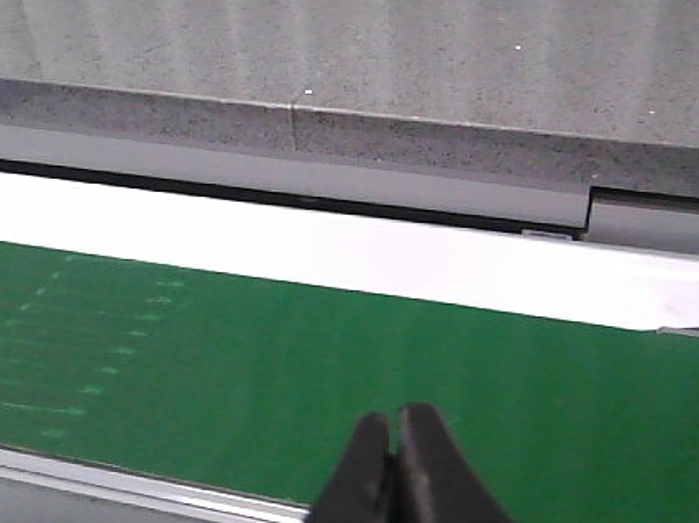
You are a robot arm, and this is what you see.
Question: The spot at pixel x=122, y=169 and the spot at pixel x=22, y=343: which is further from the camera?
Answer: the spot at pixel x=122, y=169

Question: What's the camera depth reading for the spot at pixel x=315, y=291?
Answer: about 0.459 m

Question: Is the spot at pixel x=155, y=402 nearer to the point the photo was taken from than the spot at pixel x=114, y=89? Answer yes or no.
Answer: yes

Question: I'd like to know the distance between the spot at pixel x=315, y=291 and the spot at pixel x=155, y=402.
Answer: about 0.110 m

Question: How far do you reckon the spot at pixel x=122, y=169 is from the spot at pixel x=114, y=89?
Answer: about 0.073 m

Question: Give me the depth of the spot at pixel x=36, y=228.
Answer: about 0.662 m

